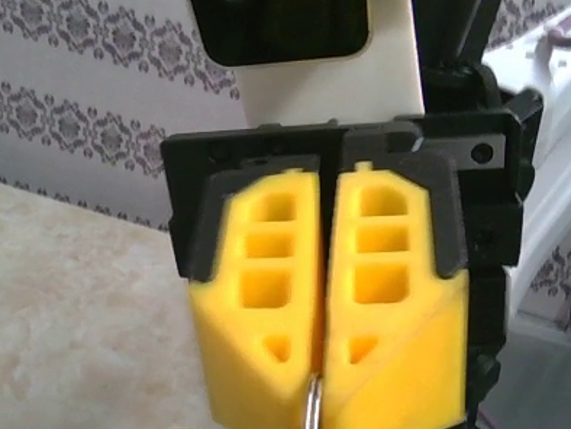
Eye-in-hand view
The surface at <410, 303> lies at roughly 101 mm from the camera.
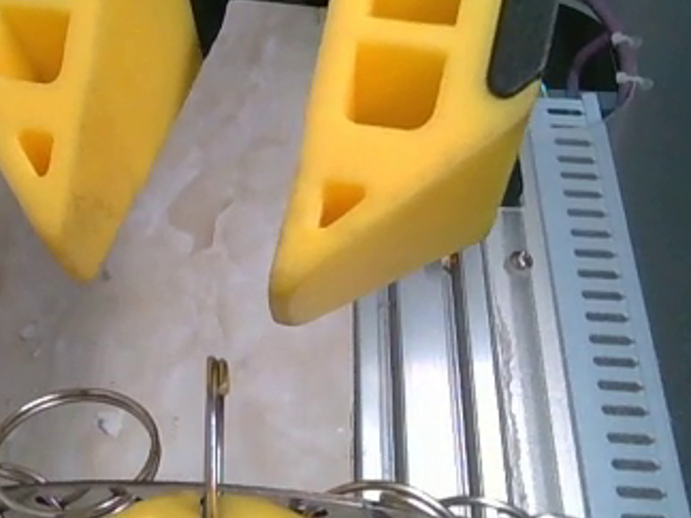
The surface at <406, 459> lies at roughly 352 mm from the camera.
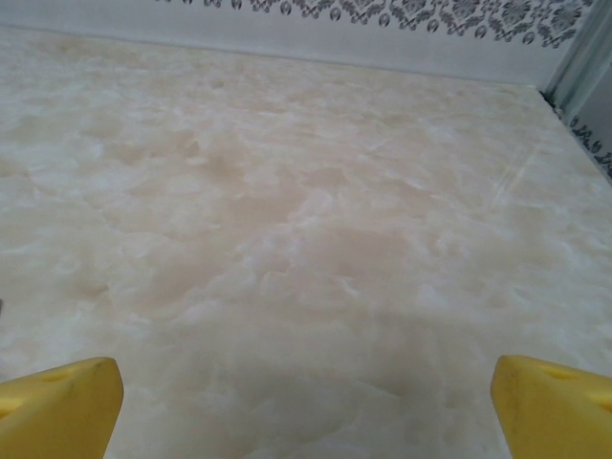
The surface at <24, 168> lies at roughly 275 mm from the camera.
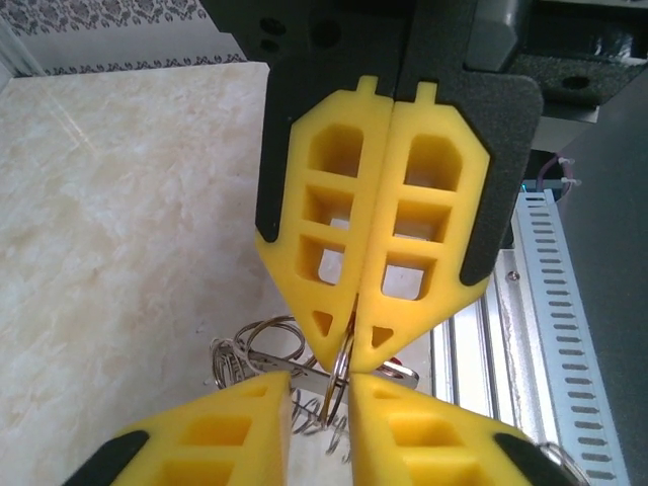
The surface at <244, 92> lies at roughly 581 mm from the camera.
